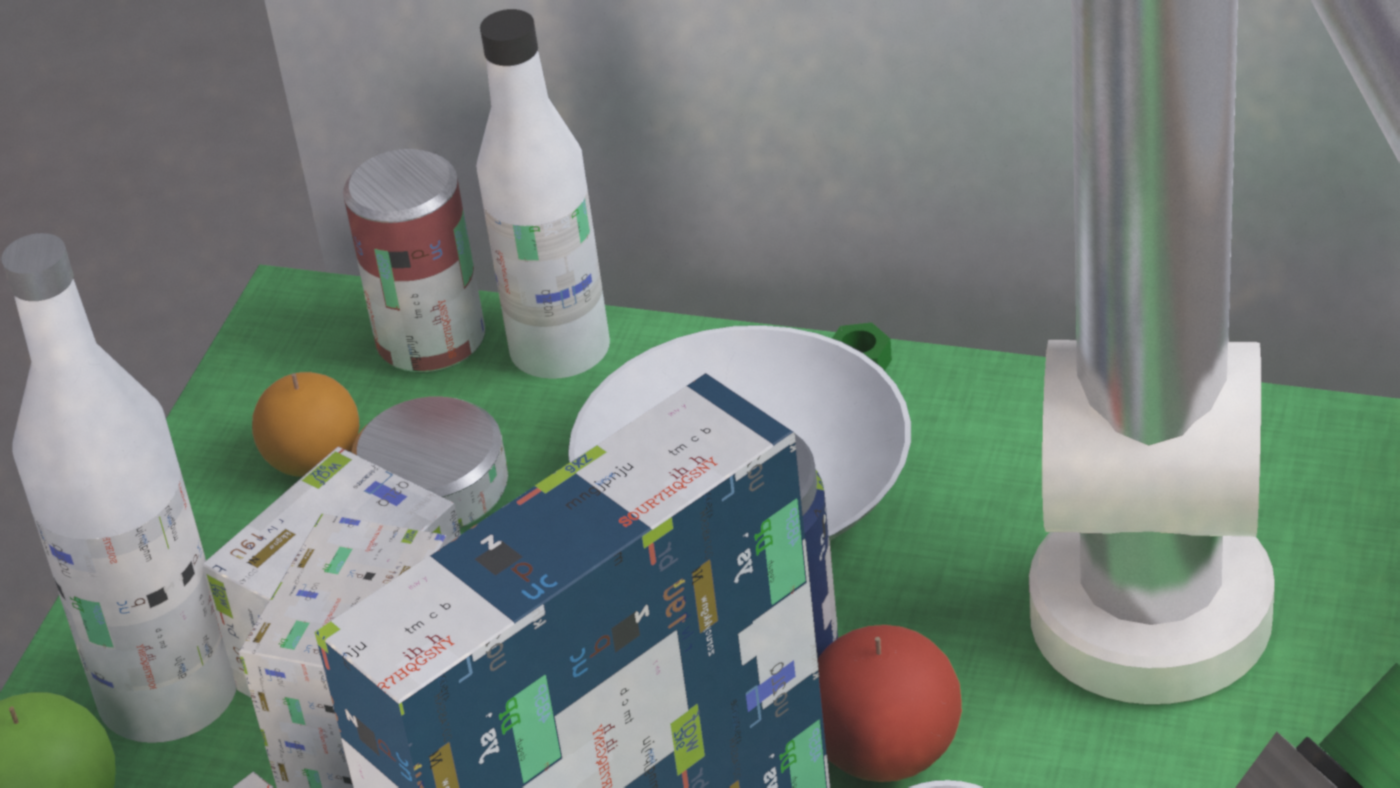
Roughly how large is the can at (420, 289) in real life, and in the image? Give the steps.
Real span: about 13.3 cm
Edges: (393, 151), (437, 370)
Span in pixels = sqrt((437 - 393)^2 + (370 - 151)^2) = 223 px
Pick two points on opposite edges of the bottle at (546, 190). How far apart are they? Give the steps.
Real span: about 5.9 cm
Edges: (483, 202), (586, 184)
Span in pixels = sqrt((586 - 483)^2 + (202 - 184)^2) = 105 px
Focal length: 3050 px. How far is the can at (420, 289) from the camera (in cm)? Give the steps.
Depth = focal length * real span / span in pixels = 3050 * 13.3 / 223 = 181.9 cm
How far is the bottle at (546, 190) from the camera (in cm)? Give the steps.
Depth = focal length * real span / span in pixels = 3050 * 5.9 / 105 = 171.4 cm
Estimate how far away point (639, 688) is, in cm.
130.0
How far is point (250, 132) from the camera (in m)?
3.304
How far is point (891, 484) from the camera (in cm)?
163.5
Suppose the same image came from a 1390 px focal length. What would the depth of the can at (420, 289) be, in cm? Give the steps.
Depth = focal length * real span / span in pixels = 1390 * 13.3 / 223 = 82.9 cm
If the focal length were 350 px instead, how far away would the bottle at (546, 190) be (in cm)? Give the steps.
Depth = focal length * real span / span in pixels = 350 * 5.9 / 105 = 19.7 cm
